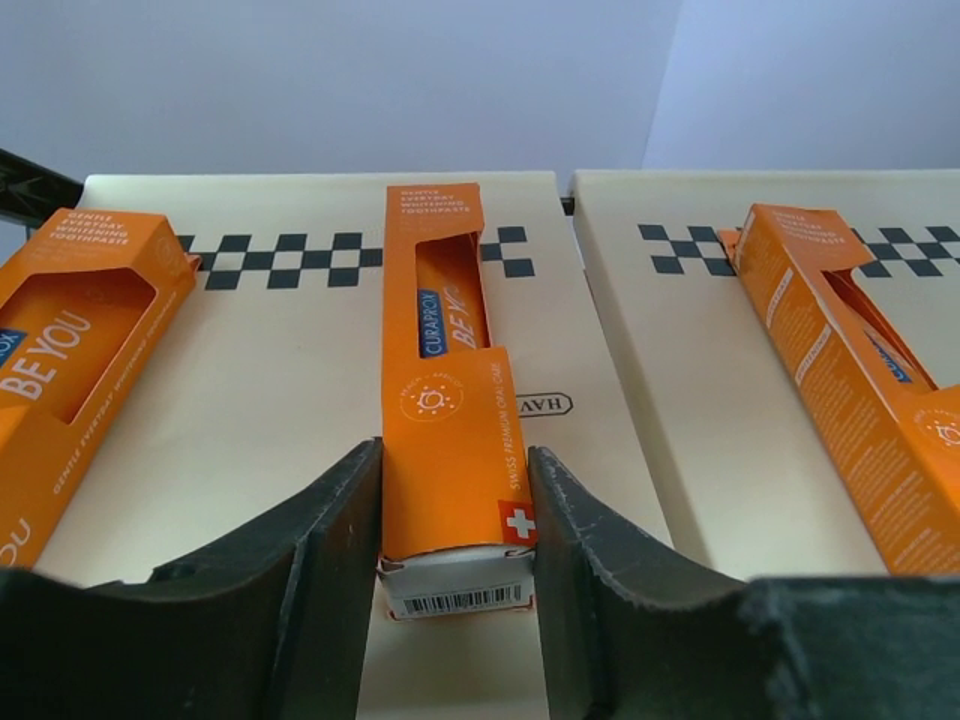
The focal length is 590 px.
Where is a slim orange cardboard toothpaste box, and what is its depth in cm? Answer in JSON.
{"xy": [458, 509], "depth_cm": 12.7}
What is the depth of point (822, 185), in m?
0.305
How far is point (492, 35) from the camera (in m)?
0.512
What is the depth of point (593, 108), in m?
0.575
